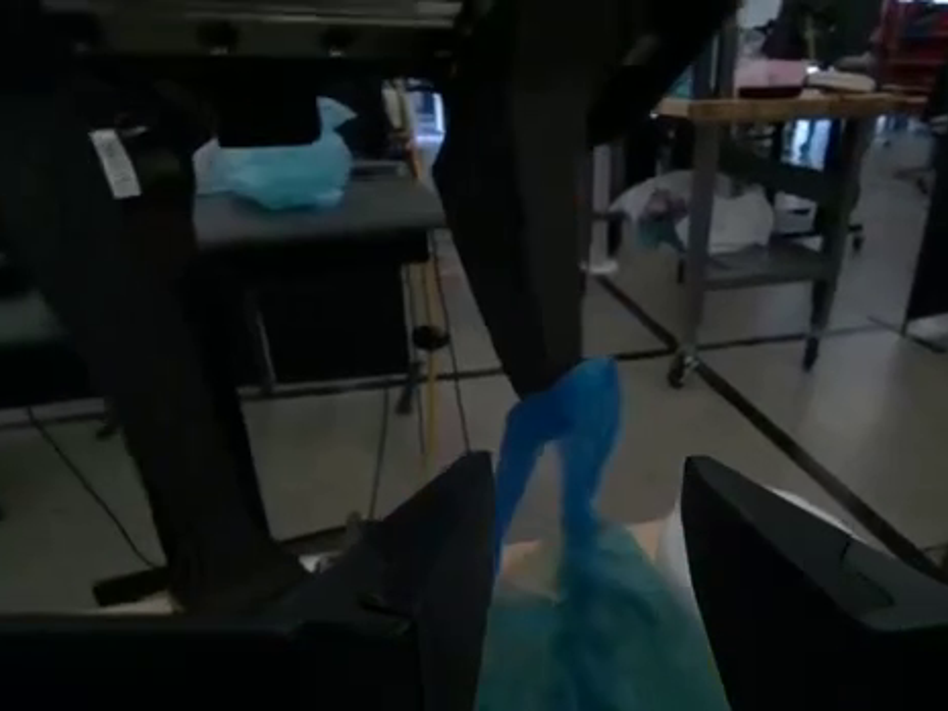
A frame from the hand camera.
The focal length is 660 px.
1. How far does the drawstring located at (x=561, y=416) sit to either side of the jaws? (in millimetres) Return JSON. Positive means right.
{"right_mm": -3}
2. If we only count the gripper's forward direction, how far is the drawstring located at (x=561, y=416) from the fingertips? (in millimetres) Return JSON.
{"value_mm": 6}
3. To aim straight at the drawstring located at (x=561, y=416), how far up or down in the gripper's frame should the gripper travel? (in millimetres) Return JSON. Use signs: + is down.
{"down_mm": -10}
